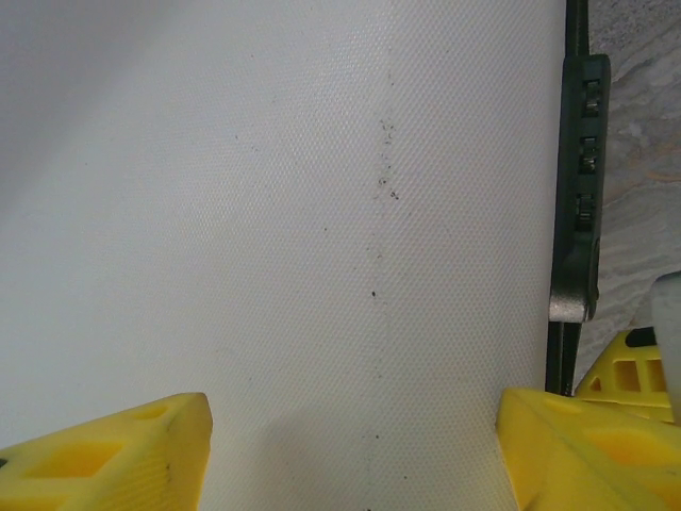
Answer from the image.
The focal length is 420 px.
### I'd like the distance from the camera to the surface at (444, 258).
A: 2.3 inches
B: 1.4 inches
C: 0.8 inches
D: 4.0 inches
D

### I'd like the distance from the camera to the surface at (608, 251).
A: 41.3 inches
B: 20.1 inches
C: 9.8 inches
D: 84.8 inches
C

### I'd like the distance from the camera to the surface at (125, 487).
A: 1.4 inches
B: 3.9 inches
C: 2.4 inches
C

### I'd like the distance from the camera to the surface at (435, 195).
A: 2.8 inches
B: 5.7 inches
C: 2.0 inches
D: 4.0 inches
D

### I'd like the distance from the camera to the surface at (643, 59).
A: 30.6 inches
B: 14.1 inches
C: 9.6 inches
D: 20.8 inches
C

